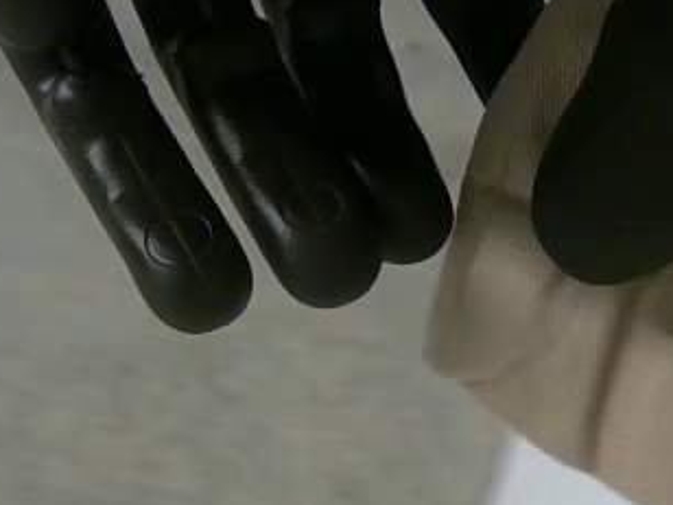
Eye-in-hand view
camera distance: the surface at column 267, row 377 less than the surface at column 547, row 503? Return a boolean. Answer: False
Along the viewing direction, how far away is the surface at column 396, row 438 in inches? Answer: Approx. 23.1 inches.
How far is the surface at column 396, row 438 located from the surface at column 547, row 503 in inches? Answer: Approx. 5.3 inches.
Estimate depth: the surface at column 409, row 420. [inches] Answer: Approx. 23.1 inches.
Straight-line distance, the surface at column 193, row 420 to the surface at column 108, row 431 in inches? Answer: Approx. 2.2 inches.
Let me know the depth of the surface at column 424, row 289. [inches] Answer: Approx. 23.5 inches.
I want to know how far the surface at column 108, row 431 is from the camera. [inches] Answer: Approx. 22.5 inches.
